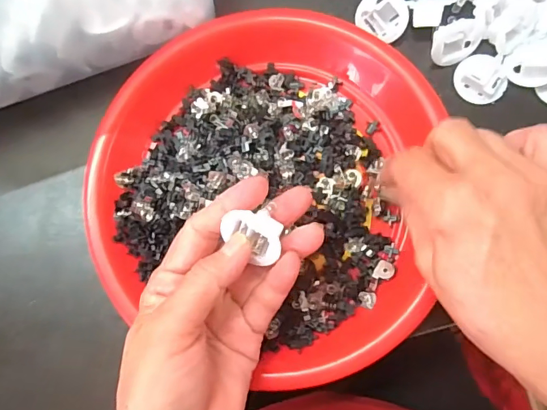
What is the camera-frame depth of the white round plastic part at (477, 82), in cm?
29.2
